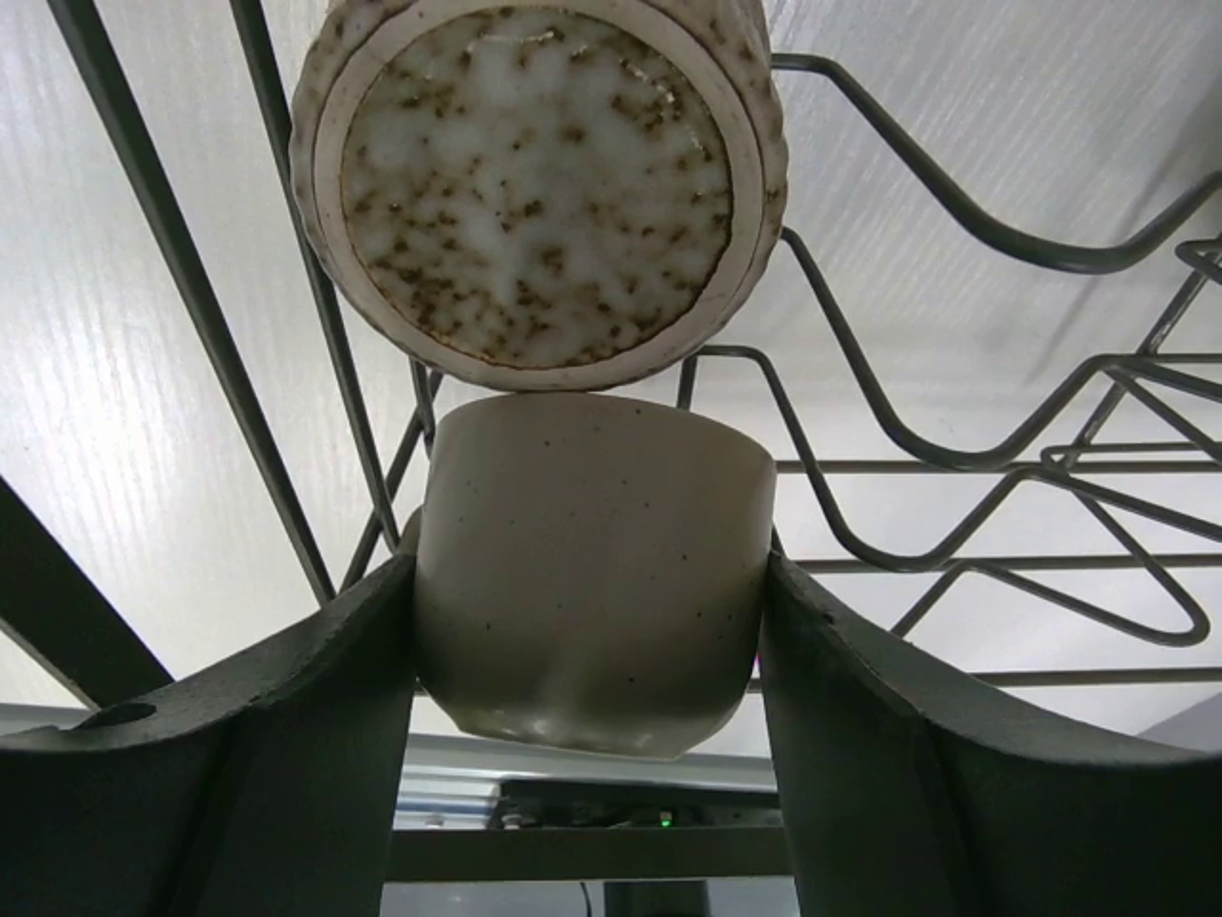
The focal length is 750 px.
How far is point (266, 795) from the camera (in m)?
0.073
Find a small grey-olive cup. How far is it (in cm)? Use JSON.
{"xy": [594, 633], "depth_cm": 10.9}
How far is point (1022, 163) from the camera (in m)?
0.161
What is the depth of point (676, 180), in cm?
9.5
